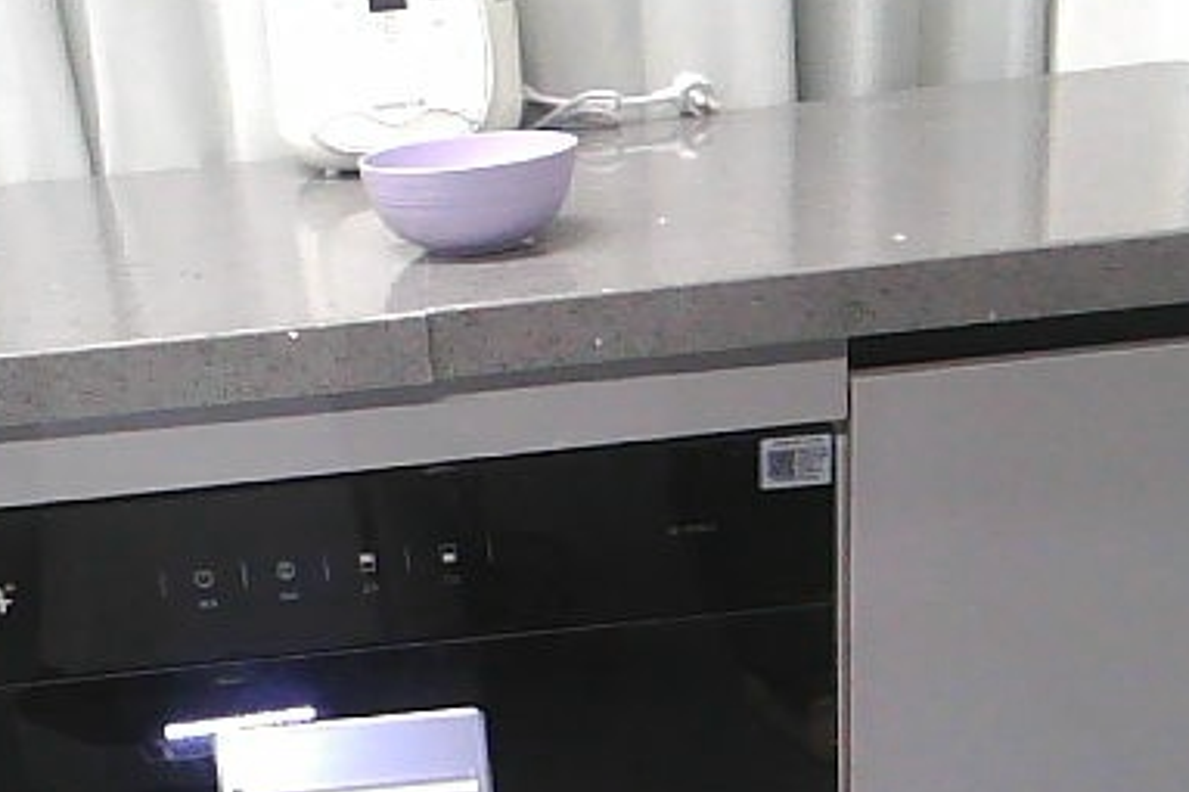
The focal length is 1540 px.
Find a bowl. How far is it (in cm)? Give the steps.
Position in the image: (464, 194)
Opposite edges: (367, 192), (566, 192)
Size in pixels = 566 − 367 = 199 px
Actual size ≈ 11.8 cm
Distance from the camera = focal length × actual size ÷ size in pixels = 1540 × 11.8 ÷ 199 = 91.3 cm
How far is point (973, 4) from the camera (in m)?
1.398
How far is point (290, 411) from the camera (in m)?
0.848
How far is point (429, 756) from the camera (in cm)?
93.9
